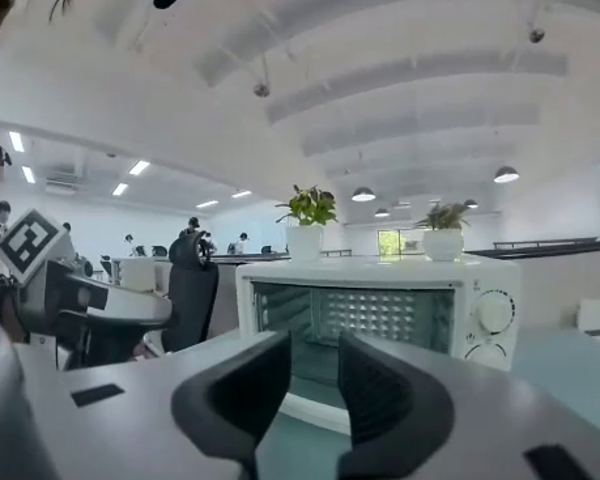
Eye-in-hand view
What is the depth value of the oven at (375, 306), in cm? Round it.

Roughly 46 cm

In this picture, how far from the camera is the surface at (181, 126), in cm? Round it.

Roughly 238 cm

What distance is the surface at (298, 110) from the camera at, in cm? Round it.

Roughly 321 cm

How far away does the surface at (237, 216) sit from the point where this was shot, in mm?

Roughly 5169 mm

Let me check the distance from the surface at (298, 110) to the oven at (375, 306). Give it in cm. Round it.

Roughly 374 cm

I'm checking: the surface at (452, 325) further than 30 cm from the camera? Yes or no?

No

